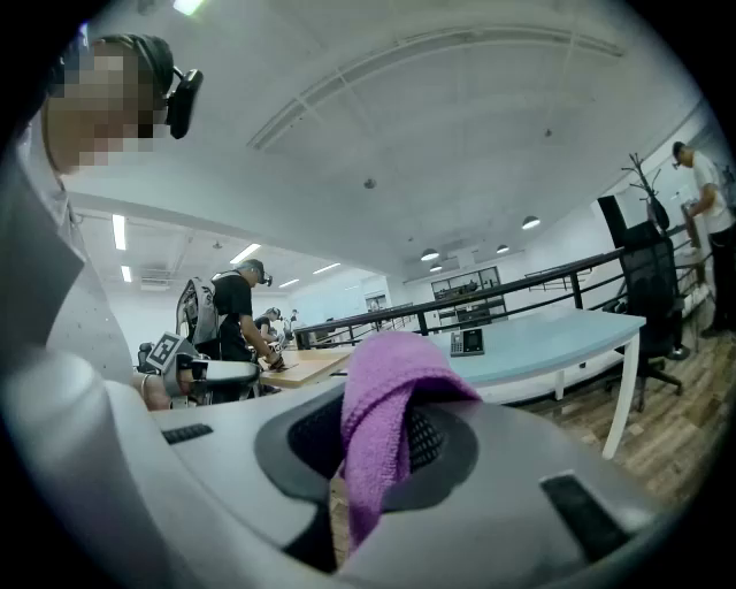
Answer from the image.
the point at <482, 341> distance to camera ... 26.2 in
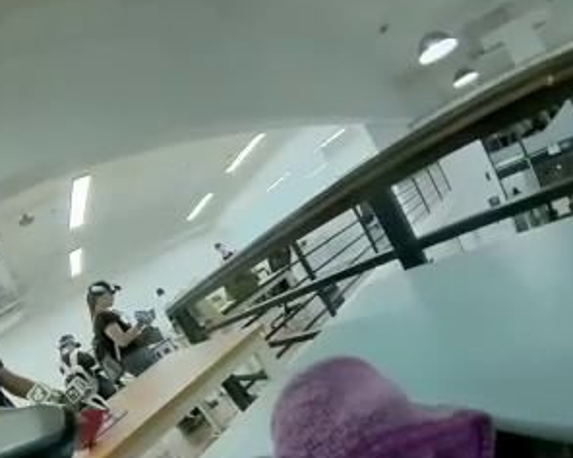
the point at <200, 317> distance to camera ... 65.2 in
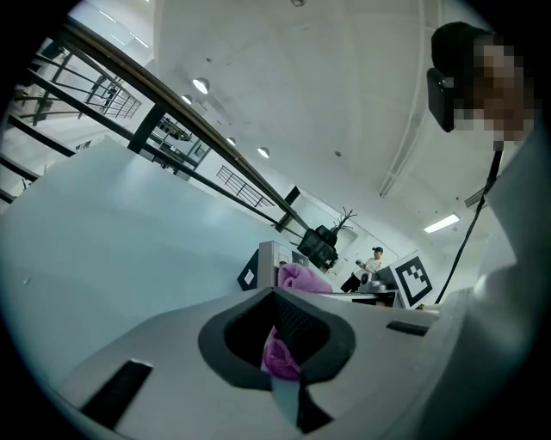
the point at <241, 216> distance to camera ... 26.6 in
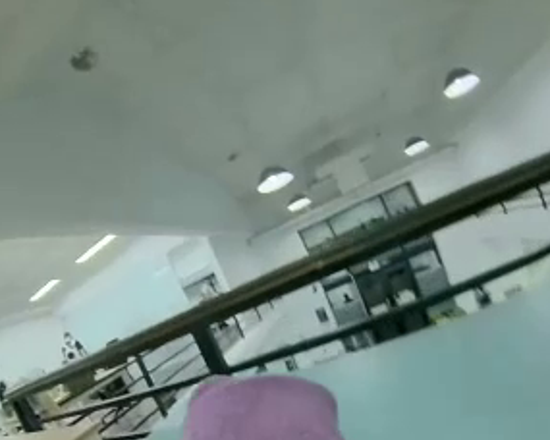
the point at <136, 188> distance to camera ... 125.3 in
